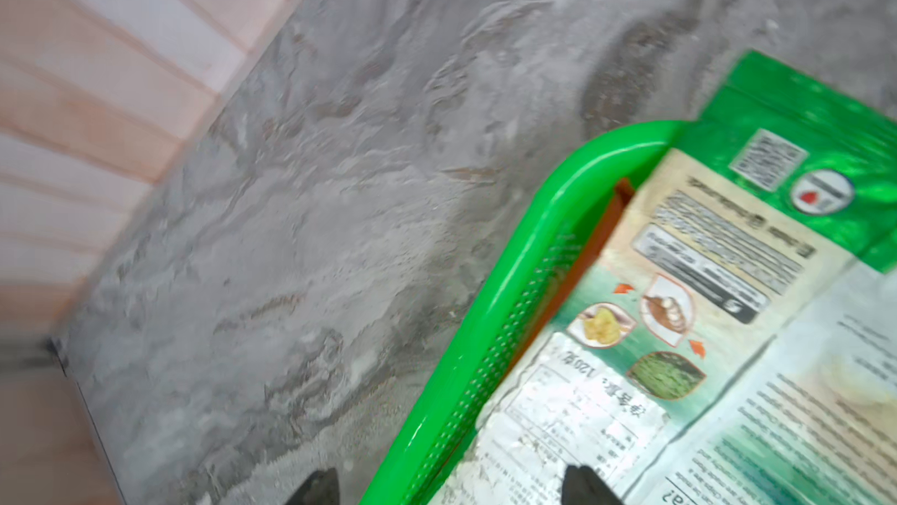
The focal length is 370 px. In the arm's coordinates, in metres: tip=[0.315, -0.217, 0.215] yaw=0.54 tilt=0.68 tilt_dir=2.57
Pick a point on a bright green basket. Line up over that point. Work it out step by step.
Bright green basket: pixel (554, 230)
Spot straight below the gripper: (523, 392)
Error right in the picture ≈ 0.021 m
Error up in the picture ≈ 0.082 m
Picture right, in the arm's axes = (cos(yaw), sin(yaw)) = (cos(0.54), sin(0.54)) = (0.858, 0.514)
Picture up, in the arm's axes = (-sin(yaw), cos(yaw)) = (-0.514, 0.858)
Move = error right * picture right + error up * picture up = 0.021 * (0.858, 0.514) + 0.082 * (-0.514, 0.858) = (-0.024, 0.081) m
Target = tip + move = (0.315, -0.217) + (-0.024, 0.081) = (0.291, -0.136) m
Length of the move = sqrt((-0.024)^2 + 0.081^2) = 0.084 m
Lined up before moving (within 0.02 m)? 0.084 >= 0.02, so no
